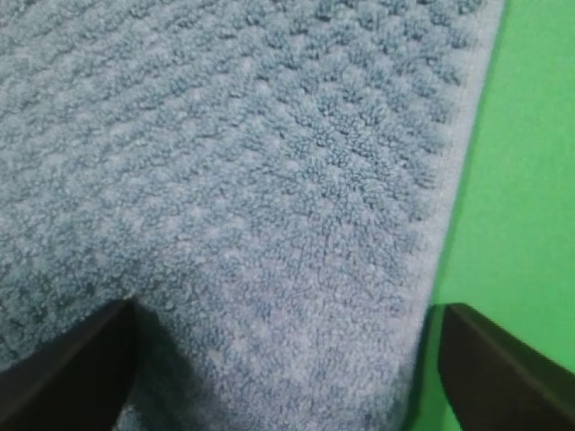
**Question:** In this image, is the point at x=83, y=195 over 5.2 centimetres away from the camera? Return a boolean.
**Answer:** true

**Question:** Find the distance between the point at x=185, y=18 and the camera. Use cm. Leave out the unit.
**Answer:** 11.9

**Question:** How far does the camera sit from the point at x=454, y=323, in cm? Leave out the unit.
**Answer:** 11.1

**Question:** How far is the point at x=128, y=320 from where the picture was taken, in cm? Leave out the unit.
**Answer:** 11.3

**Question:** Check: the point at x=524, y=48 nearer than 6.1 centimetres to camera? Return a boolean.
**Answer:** false

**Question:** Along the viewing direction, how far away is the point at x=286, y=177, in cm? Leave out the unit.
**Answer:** 12.0

